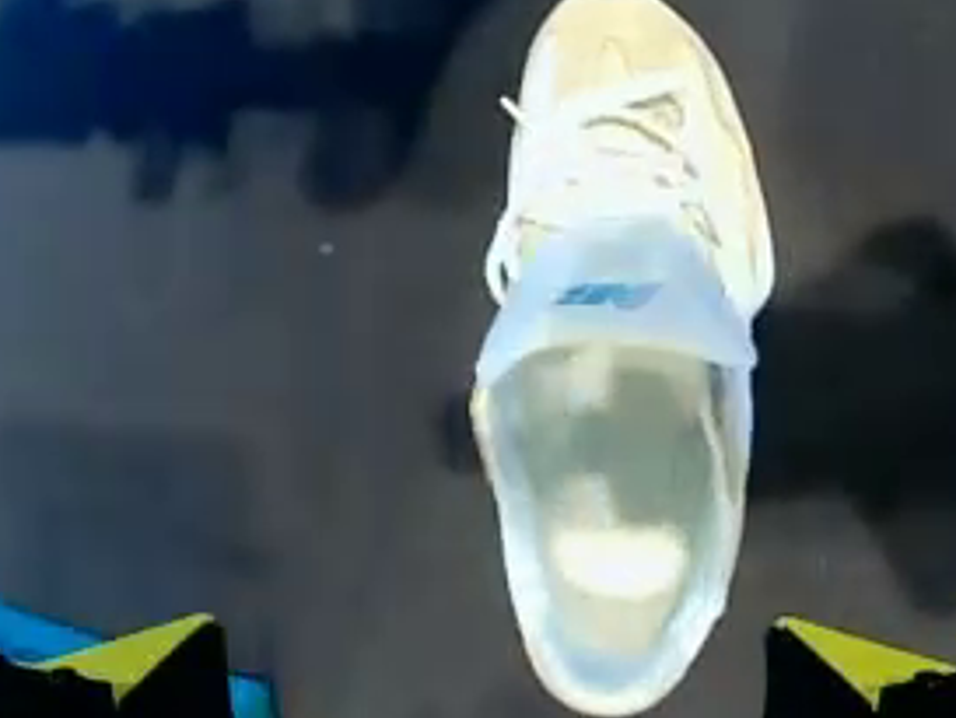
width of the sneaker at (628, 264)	6.7cm
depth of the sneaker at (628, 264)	19.8cm
